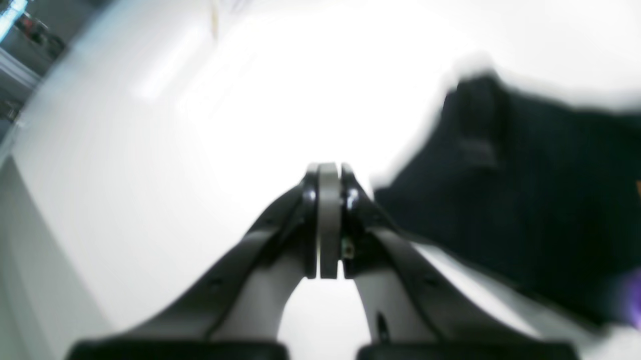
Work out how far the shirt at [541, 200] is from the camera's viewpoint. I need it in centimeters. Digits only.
22.2
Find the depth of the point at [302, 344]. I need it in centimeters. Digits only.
25.4
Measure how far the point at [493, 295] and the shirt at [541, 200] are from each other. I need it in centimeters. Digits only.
8.8
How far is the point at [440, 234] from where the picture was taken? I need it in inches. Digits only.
9.6
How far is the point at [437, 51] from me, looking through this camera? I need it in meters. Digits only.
0.322
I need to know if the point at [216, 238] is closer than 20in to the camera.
yes
